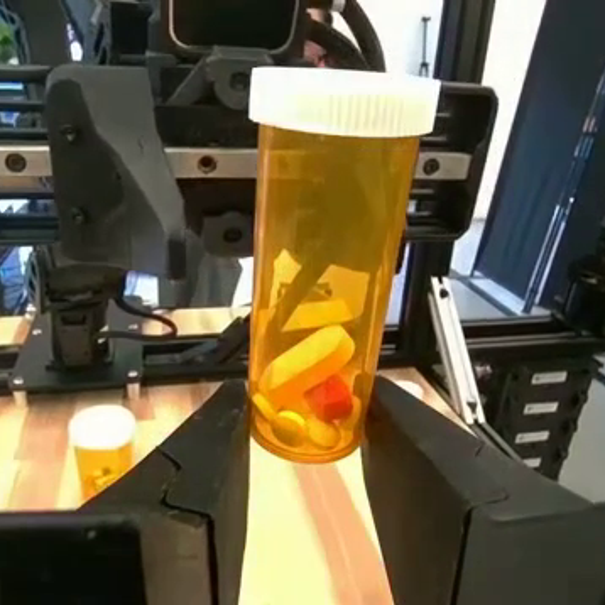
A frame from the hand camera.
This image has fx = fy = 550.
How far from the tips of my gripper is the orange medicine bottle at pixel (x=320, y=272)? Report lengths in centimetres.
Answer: 3.6 cm.
